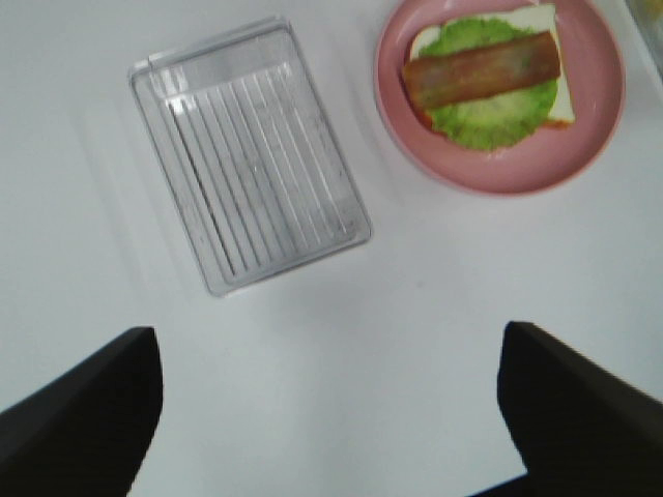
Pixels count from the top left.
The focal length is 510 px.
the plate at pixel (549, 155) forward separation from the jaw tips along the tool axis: 32.9 cm
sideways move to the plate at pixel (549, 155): Right 19.3 cm
